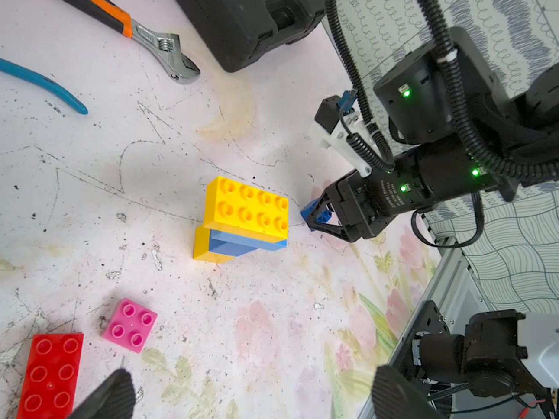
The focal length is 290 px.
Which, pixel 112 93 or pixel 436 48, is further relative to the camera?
pixel 112 93

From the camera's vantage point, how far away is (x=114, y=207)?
26.0cm

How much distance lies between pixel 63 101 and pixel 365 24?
1.990 feet

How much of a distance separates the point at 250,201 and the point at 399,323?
386mm

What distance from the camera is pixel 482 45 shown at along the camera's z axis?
0.55 meters

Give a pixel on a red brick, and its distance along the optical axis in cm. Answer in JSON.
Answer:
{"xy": [49, 388], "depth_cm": 18.2}

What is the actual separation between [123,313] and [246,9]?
0.35m

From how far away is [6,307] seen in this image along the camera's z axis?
0.634 feet

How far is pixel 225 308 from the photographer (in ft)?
0.99

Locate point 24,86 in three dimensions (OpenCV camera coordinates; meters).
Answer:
(-0.225, -0.102, 0.241)

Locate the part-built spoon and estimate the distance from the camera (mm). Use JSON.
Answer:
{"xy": [246, 219], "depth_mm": 206}

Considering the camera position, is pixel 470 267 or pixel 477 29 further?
pixel 470 267

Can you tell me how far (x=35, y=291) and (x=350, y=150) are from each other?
30.4 cm

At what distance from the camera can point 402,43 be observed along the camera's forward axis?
0.62 m

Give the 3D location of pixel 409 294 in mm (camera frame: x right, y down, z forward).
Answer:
(224, 140, 526)

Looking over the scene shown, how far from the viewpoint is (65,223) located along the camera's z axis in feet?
0.76

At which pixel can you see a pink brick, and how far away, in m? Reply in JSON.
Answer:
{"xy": [130, 326], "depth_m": 0.224}

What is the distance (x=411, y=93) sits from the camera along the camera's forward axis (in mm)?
239

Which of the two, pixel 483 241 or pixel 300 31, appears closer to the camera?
pixel 300 31

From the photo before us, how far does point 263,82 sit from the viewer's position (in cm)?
44.2
